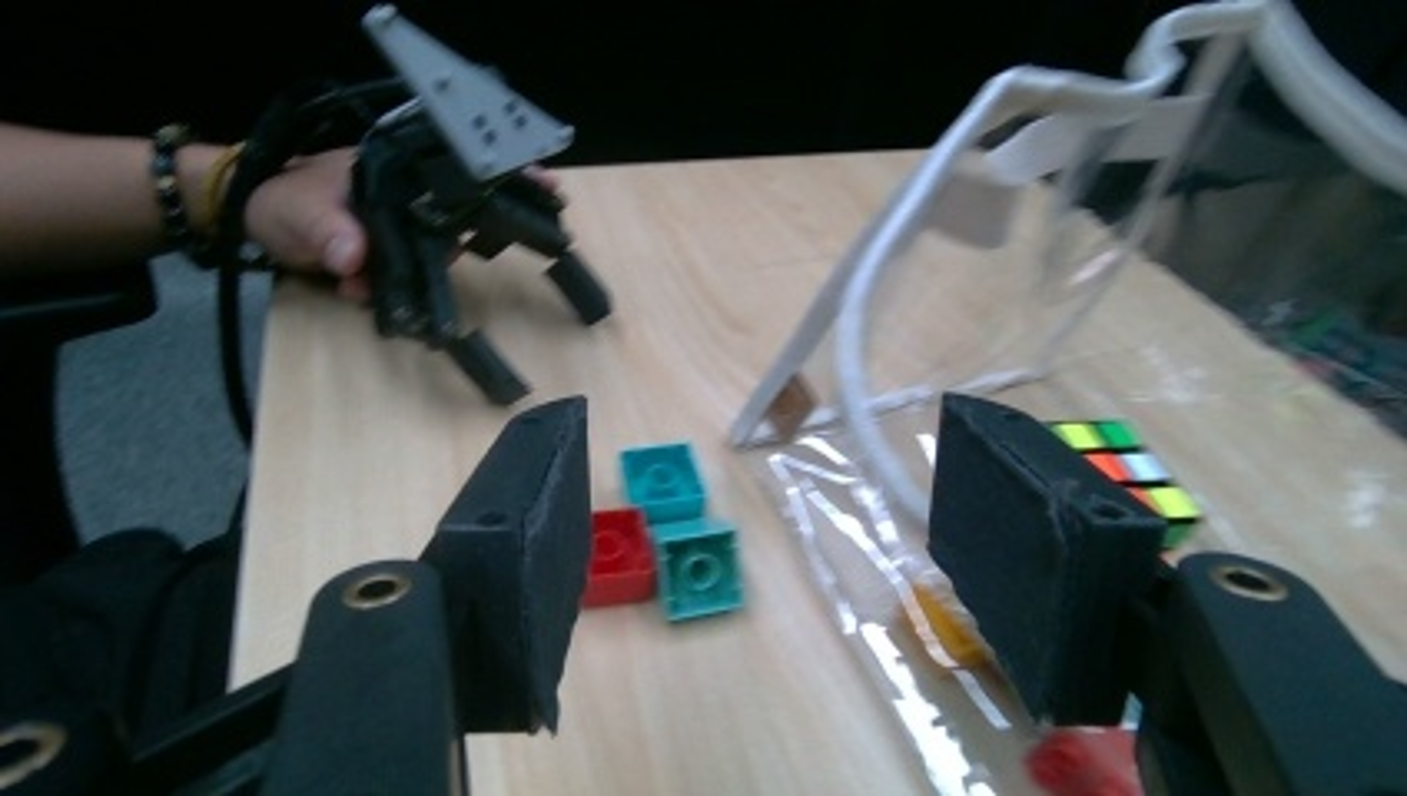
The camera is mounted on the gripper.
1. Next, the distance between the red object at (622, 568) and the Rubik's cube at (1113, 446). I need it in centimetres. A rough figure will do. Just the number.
21
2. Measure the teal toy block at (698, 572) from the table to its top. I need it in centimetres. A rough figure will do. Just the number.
3
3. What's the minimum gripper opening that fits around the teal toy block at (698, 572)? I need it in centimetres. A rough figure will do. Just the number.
3
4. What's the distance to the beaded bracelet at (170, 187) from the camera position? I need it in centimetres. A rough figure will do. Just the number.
36
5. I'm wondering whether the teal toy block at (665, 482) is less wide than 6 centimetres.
Yep
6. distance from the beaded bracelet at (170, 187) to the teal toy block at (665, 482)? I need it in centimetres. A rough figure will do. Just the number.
30
